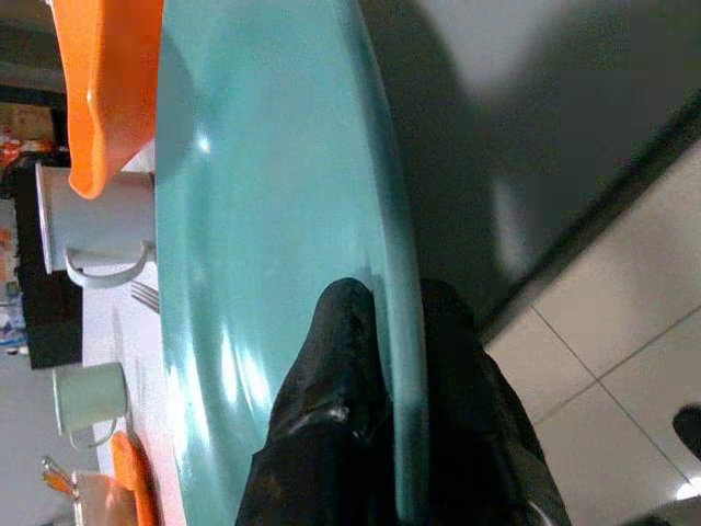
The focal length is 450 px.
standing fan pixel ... not in the image
plate position in the image ... <274, 218>
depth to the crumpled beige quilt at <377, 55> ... not in view
